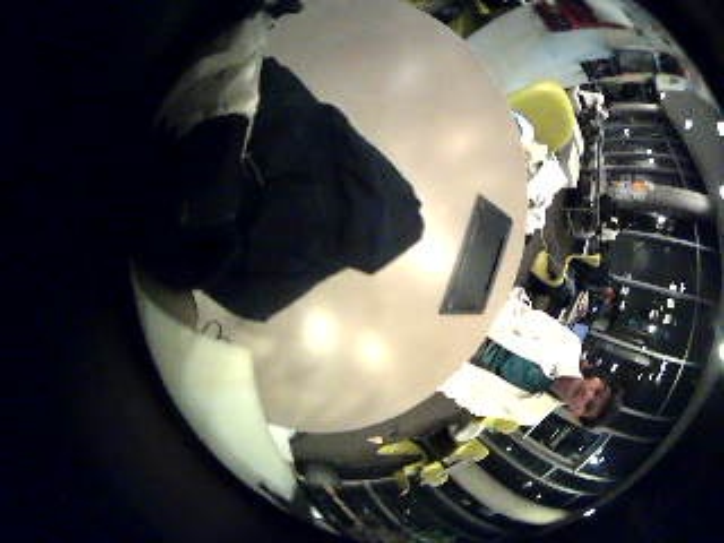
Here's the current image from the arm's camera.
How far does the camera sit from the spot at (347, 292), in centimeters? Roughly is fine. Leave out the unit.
20
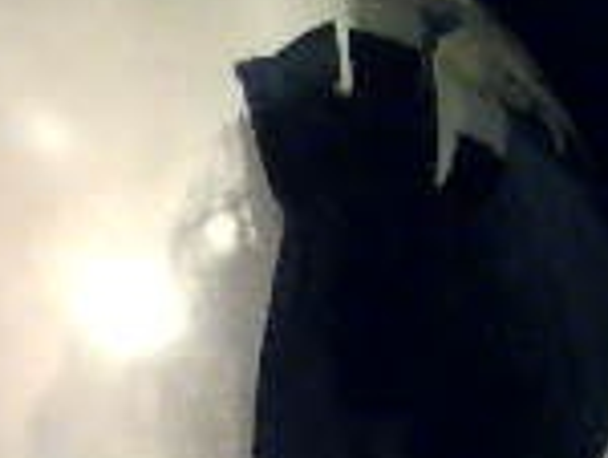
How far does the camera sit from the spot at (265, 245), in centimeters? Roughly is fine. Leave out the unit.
11
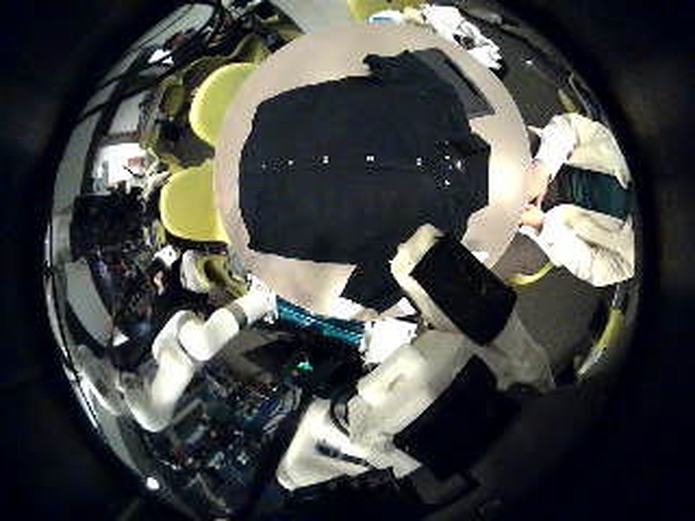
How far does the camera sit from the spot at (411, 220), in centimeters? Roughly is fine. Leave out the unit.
29
